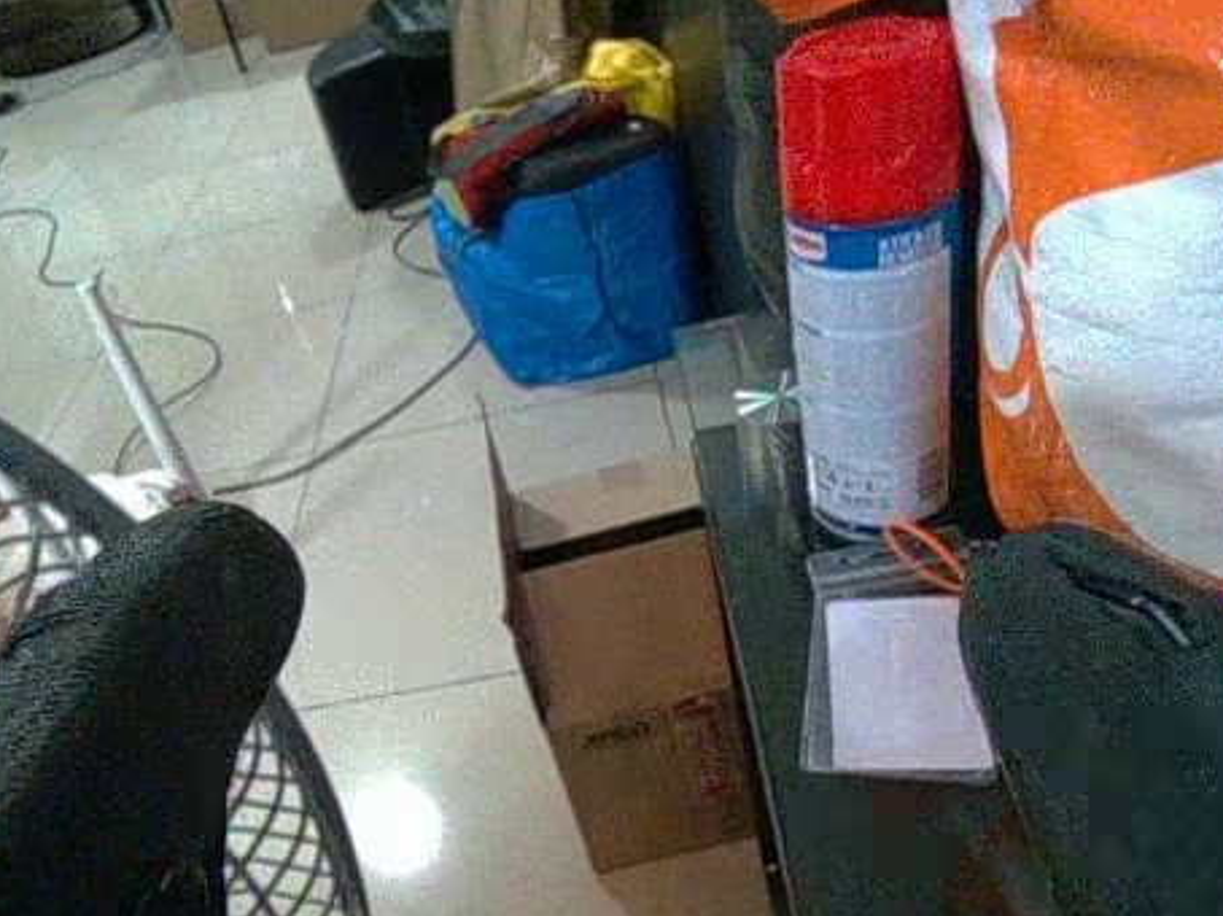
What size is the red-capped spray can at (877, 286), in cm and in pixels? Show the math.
Physical size ≈ 19.0 cm
Edge pixels: (867, 20), (886, 524)
Size in pixels = sqrt((886 - 867)^2 + (524 - 20)^2) = 504 px
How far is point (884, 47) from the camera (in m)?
0.33
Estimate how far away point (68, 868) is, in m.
0.06
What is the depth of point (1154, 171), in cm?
25.6
